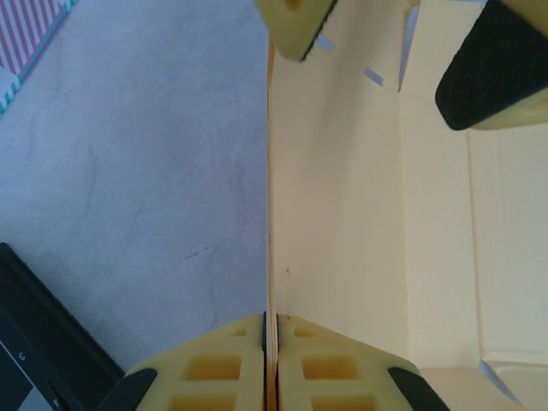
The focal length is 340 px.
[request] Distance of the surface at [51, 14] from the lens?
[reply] The surface at [51, 14] sits about 34.5 cm away.
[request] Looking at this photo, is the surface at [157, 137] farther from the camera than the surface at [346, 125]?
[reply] Yes.
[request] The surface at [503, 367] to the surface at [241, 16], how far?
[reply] Just about 29.0 cm.
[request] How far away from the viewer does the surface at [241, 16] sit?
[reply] Roughly 26.7 cm from the viewpoint.
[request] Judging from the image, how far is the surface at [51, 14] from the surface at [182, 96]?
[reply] About 20.7 cm.
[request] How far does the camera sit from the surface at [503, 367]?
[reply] The depth is 16.7 cm.
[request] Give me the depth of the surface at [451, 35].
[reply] About 19.2 cm.
